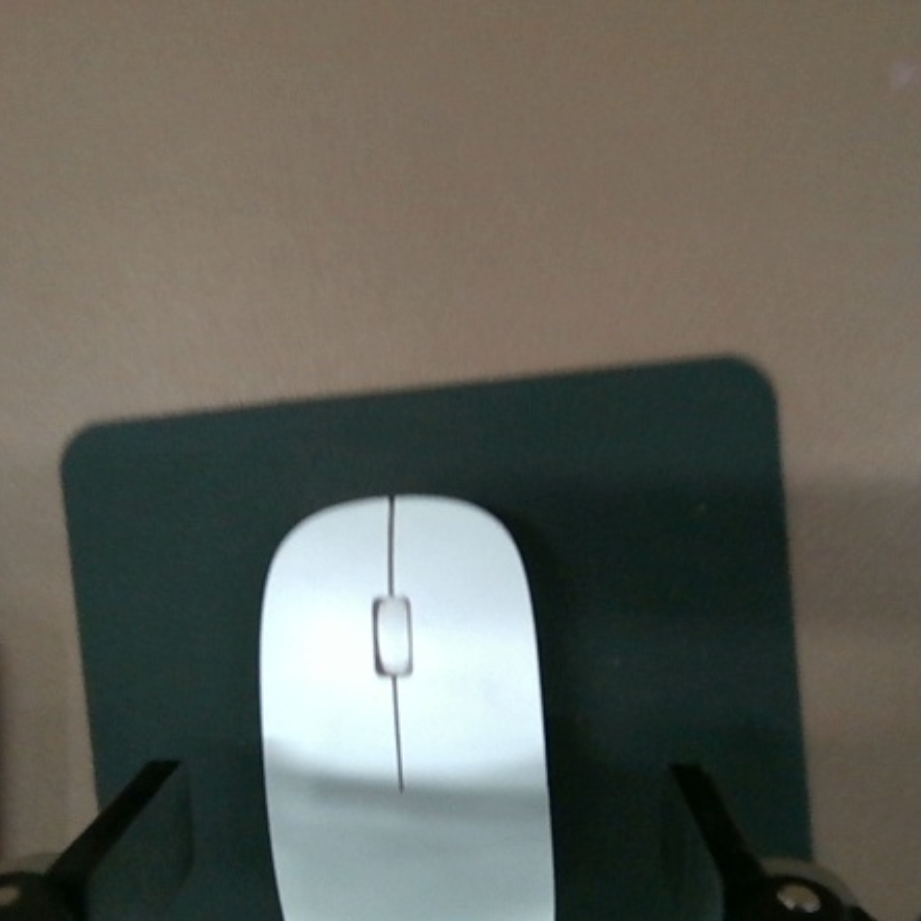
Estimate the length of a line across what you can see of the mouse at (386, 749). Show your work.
Physical size ~ 5.6 cm
Opposite edges: (264, 758), (544, 739)
Size in the image = sqrt((544 - 264)**2 + (758 - 739)**2) = 281 px
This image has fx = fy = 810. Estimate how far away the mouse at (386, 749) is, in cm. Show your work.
Depth = focal length * physical size / size in the image = 810 * 5.6 / 281 = 16.1 cm
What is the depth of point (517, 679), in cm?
15.9
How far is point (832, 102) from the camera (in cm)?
17.3
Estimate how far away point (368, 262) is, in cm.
18.1
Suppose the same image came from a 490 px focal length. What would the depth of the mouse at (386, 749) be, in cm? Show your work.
Depth = focal length * physical size / size in the image = 490 * 5.6 / 281 = 9.8 cm
